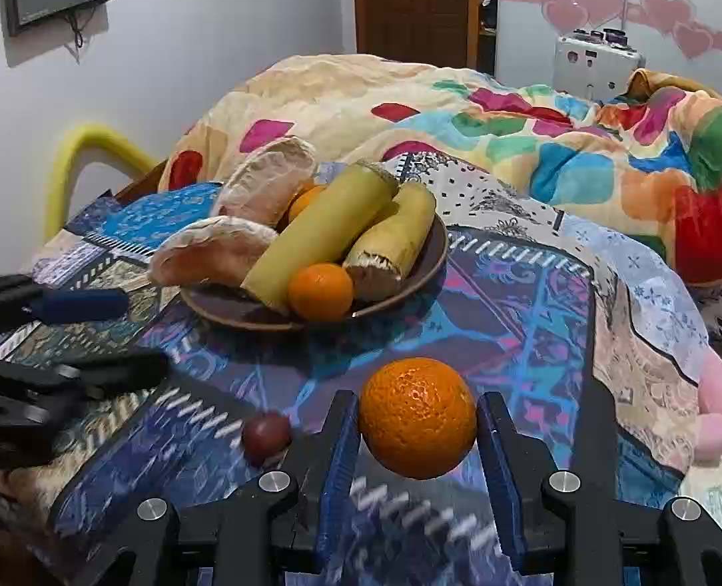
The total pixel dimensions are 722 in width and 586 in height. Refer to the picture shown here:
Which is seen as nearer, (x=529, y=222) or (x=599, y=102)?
(x=529, y=222)

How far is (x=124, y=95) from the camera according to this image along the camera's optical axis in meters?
1.19

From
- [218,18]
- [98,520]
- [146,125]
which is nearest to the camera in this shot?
[98,520]

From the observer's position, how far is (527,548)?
5.6 cm

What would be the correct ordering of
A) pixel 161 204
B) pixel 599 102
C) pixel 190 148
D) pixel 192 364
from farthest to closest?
pixel 599 102, pixel 190 148, pixel 161 204, pixel 192 364

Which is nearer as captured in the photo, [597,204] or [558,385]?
[558,385]

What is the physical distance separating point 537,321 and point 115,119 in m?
1.53

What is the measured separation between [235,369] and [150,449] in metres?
0.07

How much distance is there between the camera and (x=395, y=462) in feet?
0.35

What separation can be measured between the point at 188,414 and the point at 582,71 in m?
1.73

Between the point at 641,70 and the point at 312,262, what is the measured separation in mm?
1035

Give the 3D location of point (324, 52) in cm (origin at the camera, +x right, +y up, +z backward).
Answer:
(-27.9, 155.2, -235.0)

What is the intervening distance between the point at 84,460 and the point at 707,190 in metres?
0.73

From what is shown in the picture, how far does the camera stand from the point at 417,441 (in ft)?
0.34

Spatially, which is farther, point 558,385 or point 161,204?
point 161,204

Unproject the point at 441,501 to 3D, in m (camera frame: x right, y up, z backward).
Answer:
(0.032, -0.087, -0.155)

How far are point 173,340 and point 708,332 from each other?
2.010ft

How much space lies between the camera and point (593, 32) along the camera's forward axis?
1270mm

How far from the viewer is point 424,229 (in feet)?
0.86

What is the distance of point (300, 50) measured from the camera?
2.11 meters

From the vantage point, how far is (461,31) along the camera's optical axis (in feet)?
7.01

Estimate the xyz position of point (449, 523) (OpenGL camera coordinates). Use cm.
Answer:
(3.4, -9.4, -14.7)

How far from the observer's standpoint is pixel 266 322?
230 millimetres
